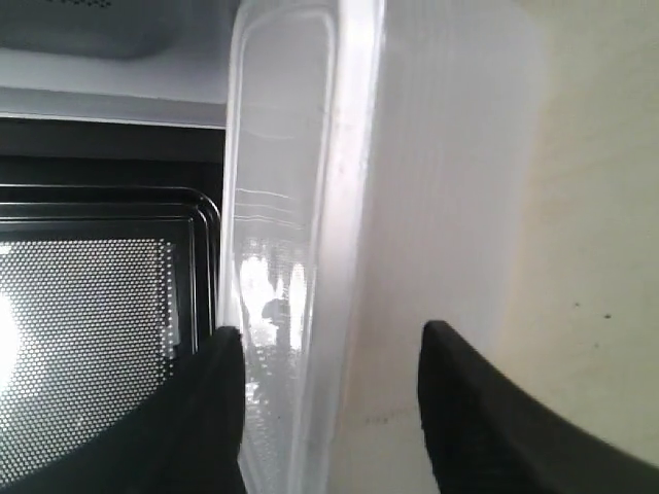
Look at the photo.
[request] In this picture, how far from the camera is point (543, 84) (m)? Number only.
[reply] 0.143
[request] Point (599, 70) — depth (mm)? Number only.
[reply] 125
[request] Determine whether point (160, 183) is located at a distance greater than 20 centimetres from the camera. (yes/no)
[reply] Yes
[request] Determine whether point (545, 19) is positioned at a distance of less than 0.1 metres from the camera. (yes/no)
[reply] No
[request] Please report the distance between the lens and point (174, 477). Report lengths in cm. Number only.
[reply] 7.1
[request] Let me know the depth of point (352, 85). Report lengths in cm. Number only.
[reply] 11.5
